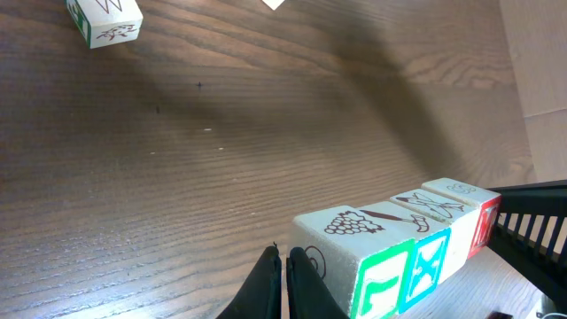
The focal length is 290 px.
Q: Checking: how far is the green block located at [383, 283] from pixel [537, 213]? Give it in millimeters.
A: 106
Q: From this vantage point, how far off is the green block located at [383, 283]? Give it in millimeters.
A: 88
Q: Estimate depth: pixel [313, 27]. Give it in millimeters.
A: 308
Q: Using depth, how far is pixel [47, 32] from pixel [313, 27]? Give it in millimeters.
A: 231
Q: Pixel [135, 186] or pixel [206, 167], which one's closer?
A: pixel [135, 186]
